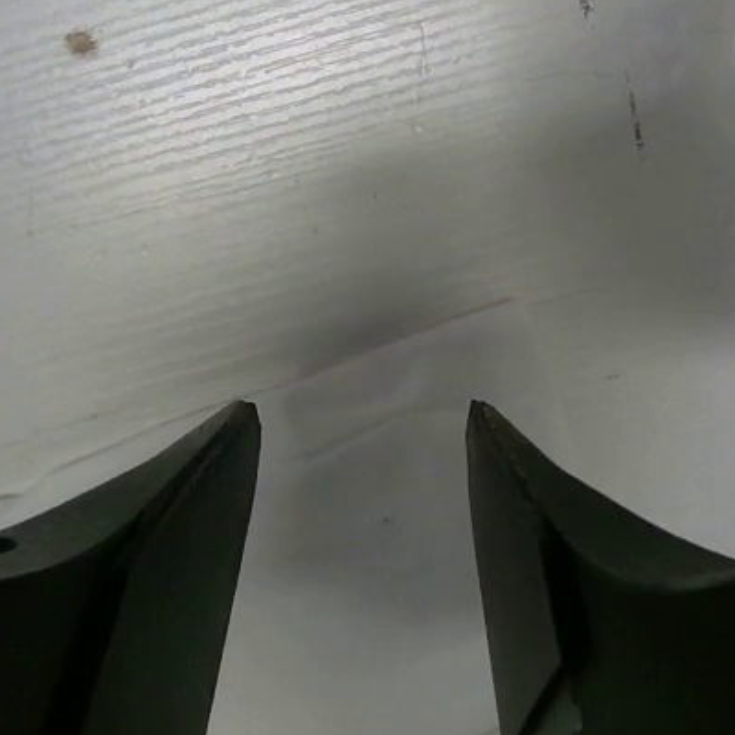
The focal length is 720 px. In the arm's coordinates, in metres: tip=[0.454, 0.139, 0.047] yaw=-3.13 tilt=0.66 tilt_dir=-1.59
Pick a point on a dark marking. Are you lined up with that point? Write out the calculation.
Dark marking: at (79, 41)
Where the gripper would land if lowered vertically: (363, 380)
Error right in the image ≈ -0.062 m
Error up in the image ≈ 0.078 m
Image right, in the arm's axes = (cos(yaw), sin(yaw)) = (cos(-3.13), sin(-3.13)) = (-1.000, -0.012)
Image up, in the arm's axes = (-sin(yaw), cos(yaw)) = (0.012, -1.000)
Move = error right * image right + error up * image up = -0.062 * (-1.000, -0.012) + 0.078 * (0.012, -1.000) = (0.063, -0.077) m
Target = tip + move = (0.454, 0.139) + (0.063, -0.077) = (0.517, 0.062) m
Distance to move = sqrt(0.063^2 + (-0.077)^2) = 0.099 m
Lined up (within 0.02 m)? 0.099 >= 0.02, so no
